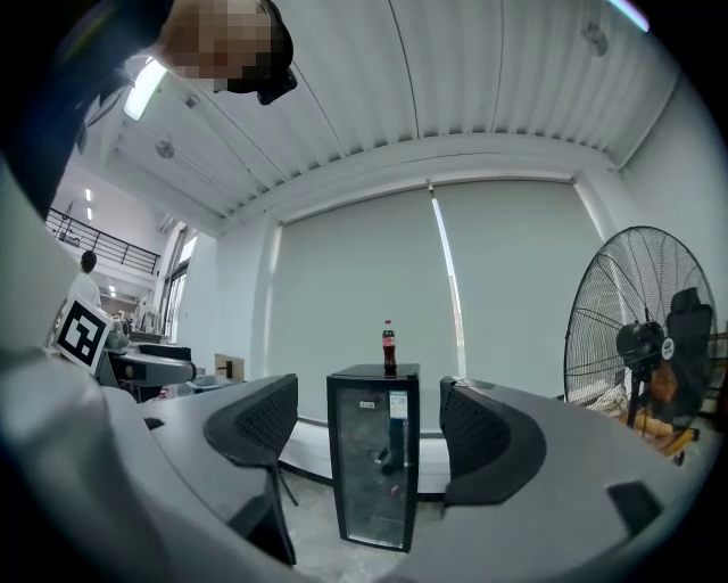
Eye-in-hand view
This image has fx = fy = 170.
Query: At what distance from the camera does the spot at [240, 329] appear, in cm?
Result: Estimated at 145.6 cm.
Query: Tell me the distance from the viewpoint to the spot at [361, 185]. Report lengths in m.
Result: The spot at [361, 185] sits about 1.475 m away.
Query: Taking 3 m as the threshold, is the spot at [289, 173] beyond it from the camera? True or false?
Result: False.
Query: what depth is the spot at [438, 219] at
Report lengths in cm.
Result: I'd estimate 132.4 cm.
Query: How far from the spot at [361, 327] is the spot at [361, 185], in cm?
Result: Roughly 130.5 cm in a straight line.
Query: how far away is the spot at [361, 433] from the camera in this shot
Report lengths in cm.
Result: 57.3 cm from the camera.
